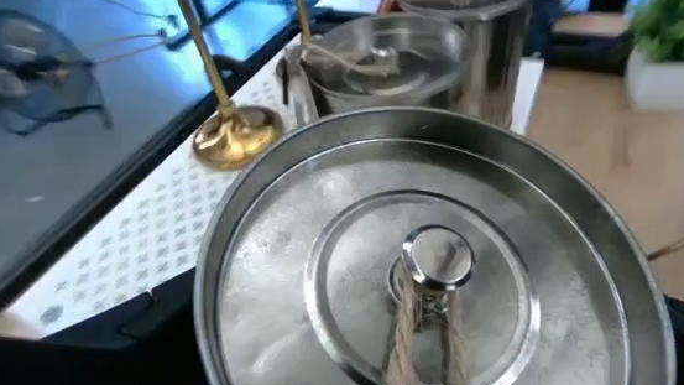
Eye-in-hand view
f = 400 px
**Question:** What depth would a depth sensor at the camera report for point (x=83, y=326) in inches?
**Answer:** 2.5

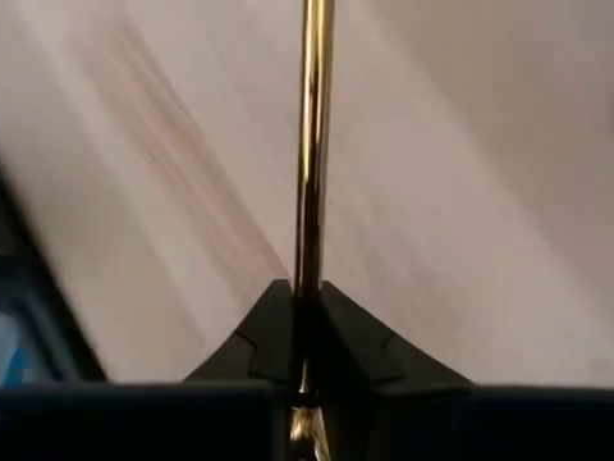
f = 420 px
**Question:** What depth would a depth sensor at the camera report for point (x=370, y=18) in inches?
**Answer:** 7.1

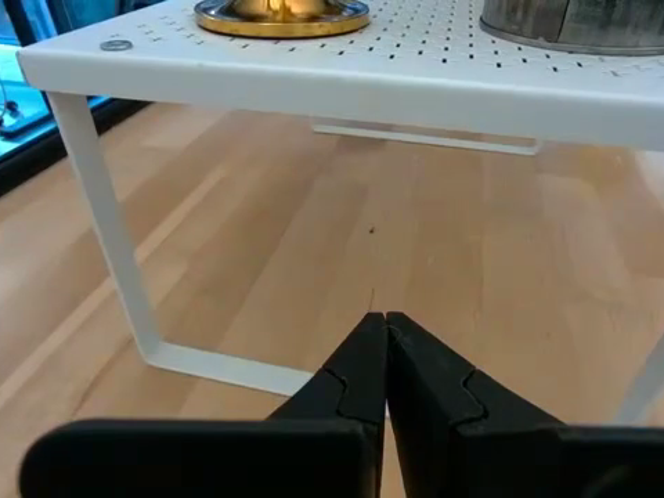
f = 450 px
**Question:** What depth would a depth sensor at the camera report for point (x=394, y=152) in inches?
**Answer:** 16.9

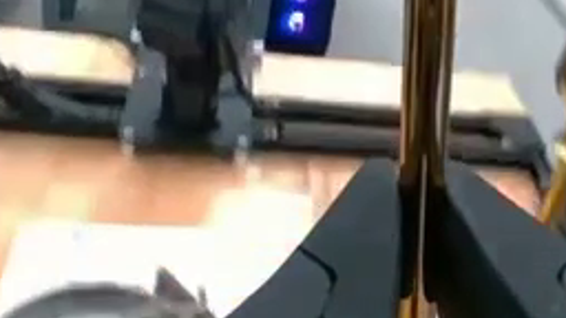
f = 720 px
**Question:** What depth would a depth sensor at the camera report for point (x=496, y=5) in inches?
**Answer:** 123.4

